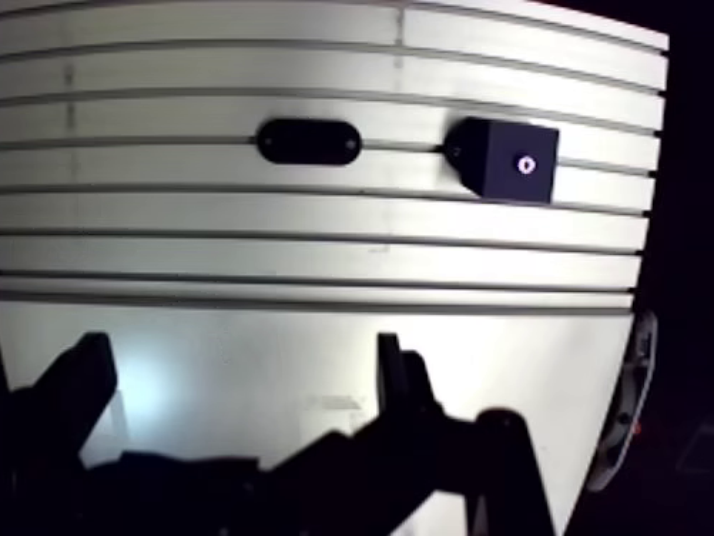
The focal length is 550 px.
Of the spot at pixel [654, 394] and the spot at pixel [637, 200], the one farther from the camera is the spot at pixel [654, 394].
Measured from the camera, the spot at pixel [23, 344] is 56 cm away.
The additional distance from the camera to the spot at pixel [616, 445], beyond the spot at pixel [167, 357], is 9 cm.
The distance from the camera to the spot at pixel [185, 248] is 57 cm.
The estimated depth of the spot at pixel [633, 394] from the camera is 66 cm.
